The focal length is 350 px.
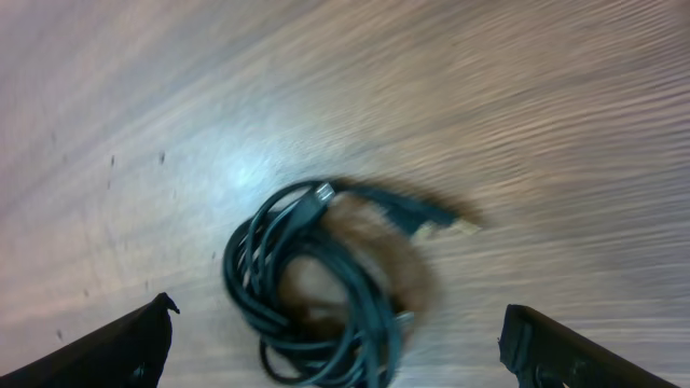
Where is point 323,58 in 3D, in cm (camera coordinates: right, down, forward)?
(-1.1, -8.7, 22.6)

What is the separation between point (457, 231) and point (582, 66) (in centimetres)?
10.1

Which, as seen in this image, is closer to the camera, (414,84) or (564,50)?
(564,50)

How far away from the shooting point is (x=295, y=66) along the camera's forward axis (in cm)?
23.6

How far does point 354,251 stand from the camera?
0.225 m

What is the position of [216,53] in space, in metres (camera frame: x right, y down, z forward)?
(-0.096, -0.107, 0.266)

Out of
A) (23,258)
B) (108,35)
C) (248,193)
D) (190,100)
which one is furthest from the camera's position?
(23,258)

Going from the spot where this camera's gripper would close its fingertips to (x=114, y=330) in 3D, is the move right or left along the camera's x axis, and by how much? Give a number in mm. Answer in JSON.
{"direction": "left", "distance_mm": 48}

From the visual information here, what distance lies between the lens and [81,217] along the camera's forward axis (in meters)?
0.361

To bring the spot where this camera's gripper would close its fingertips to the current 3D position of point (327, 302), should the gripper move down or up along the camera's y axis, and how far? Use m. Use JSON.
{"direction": "down", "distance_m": 0.039}

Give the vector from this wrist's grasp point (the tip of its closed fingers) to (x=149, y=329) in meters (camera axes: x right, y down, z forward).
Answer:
(-0.046, -0.002, -0.011)

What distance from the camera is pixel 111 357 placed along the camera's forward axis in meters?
0.071

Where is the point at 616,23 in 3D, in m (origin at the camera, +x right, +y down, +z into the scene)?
(0.126, -0.078, 0.159)

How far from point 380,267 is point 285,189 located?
82mm

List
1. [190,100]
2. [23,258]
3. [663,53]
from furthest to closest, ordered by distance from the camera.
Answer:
[23,258]
[190,100]
[663,53]

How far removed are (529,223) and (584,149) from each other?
44 millimetres

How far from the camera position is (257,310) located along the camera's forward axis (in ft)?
0.772

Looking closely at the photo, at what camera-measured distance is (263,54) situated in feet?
0.810

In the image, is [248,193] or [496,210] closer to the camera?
[496,210]

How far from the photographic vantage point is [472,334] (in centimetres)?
19.6

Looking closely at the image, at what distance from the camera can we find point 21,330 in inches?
17.15

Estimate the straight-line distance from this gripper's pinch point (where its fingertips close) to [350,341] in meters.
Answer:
0.111

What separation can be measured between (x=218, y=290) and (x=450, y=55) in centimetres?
23.8

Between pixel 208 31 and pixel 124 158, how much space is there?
5.78 inches

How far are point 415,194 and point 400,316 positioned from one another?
71 millimetres

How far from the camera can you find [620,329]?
0.543 ft

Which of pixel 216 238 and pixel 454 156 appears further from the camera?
pixel 216 238
